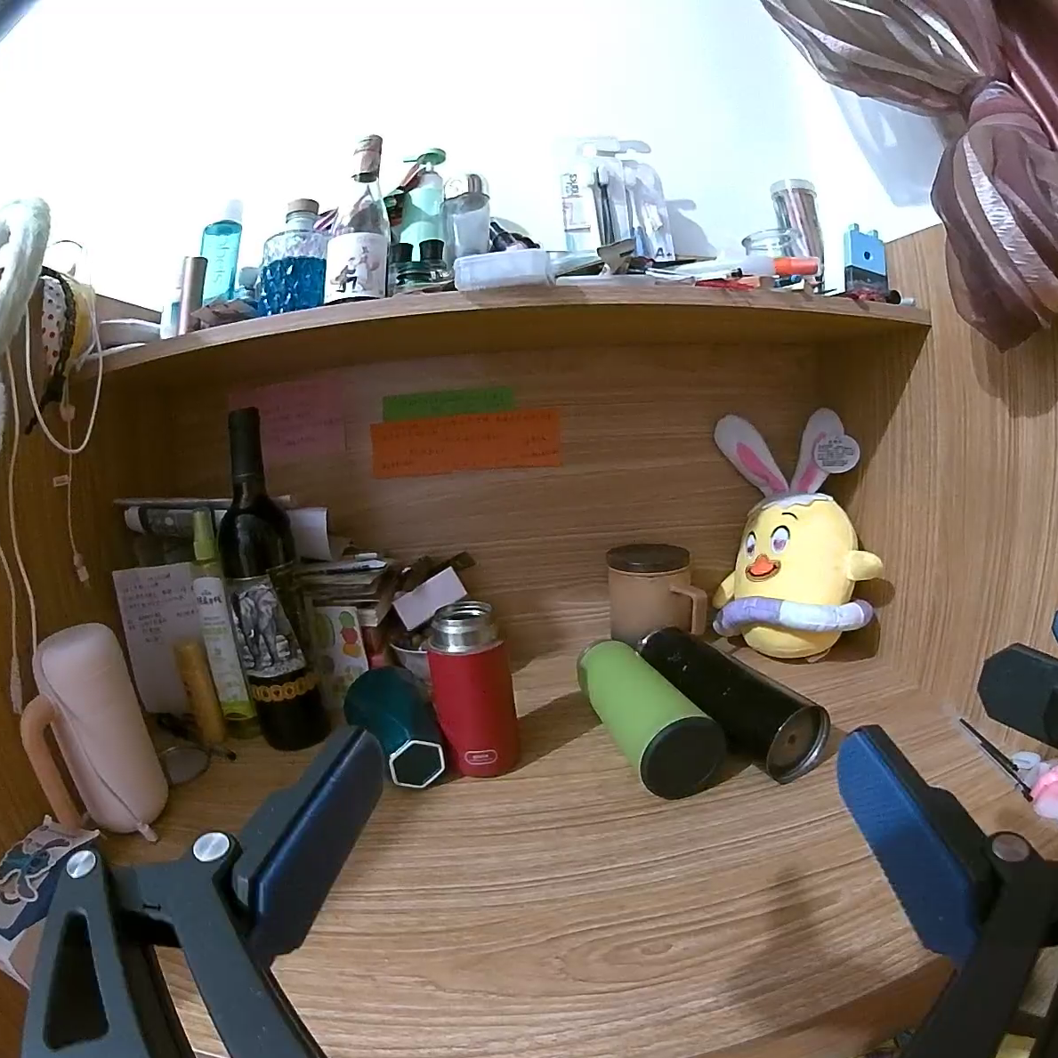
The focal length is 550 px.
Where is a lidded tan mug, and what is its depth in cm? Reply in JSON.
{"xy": [652, 593], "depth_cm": 55.6}
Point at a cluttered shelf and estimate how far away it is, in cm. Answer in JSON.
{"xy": [523, 308], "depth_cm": 35.2}
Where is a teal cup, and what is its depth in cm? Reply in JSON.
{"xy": [399, 739], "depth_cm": 36.0}
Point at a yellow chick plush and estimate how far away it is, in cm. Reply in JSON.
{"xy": [795, 579], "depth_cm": 52.6}
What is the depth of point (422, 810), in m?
0.35
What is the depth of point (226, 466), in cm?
51.0
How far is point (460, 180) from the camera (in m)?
0.40
